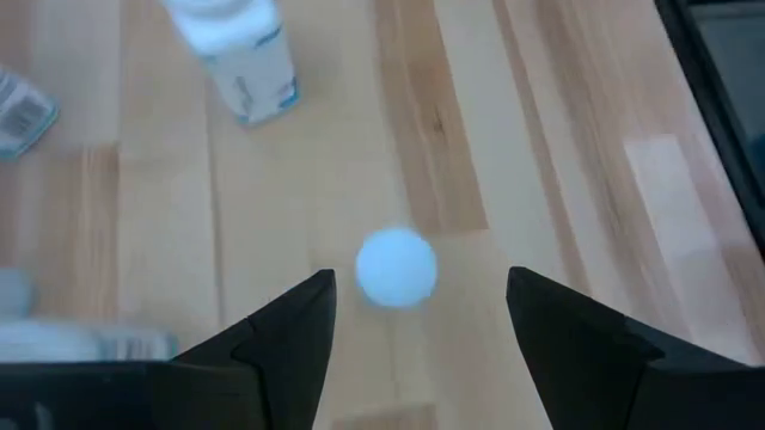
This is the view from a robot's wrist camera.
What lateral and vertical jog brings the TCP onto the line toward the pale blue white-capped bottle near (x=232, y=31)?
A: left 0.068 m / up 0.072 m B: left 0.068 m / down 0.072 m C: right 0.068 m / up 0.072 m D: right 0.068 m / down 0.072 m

A

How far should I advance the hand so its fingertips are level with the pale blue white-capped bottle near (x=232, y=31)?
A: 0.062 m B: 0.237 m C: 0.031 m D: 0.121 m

A

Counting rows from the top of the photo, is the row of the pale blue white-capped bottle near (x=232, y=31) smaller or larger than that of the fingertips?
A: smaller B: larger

A

